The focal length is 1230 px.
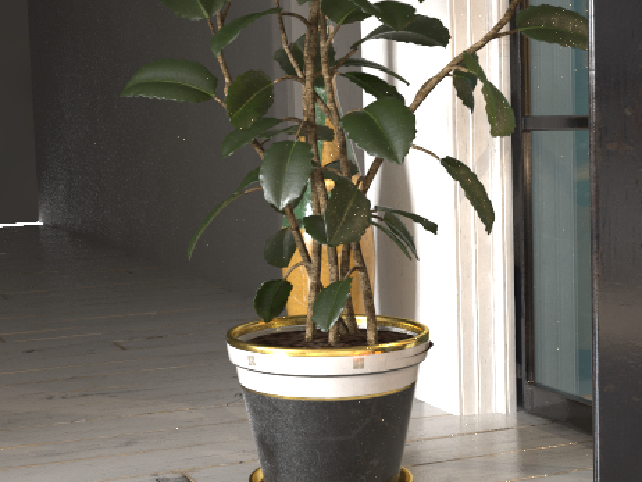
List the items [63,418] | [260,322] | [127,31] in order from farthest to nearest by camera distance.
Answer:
[127,31]
[63,418]
[260,322]

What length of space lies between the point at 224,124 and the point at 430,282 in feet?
6.81

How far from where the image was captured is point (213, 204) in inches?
194

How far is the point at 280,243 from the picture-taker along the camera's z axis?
2366mm

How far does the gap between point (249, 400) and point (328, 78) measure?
0.57m

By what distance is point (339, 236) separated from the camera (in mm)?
2014

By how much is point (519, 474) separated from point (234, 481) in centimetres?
52

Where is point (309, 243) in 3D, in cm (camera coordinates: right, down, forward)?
(-3, 1, 275)

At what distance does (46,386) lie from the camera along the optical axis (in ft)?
10.3

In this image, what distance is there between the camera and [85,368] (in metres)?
3.35

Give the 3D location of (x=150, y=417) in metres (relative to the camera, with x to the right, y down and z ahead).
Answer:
(-0.39, 0.40, 2.80)

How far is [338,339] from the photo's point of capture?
7.08 ft

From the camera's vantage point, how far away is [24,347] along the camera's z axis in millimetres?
3680

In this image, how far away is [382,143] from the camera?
1.91 metres

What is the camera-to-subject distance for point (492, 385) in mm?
2801

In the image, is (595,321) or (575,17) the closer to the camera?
(595,321)

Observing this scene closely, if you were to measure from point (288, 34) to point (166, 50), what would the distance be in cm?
128

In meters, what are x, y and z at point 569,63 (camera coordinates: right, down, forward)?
(0.50, -0.36, 2.57)

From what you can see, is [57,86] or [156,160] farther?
[57,86]

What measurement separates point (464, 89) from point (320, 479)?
721mm

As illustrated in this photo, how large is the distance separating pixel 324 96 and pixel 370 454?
3.17 ft

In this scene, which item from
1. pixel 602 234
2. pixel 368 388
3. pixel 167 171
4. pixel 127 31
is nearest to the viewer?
pixel 602 234

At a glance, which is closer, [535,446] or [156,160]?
[535,446]
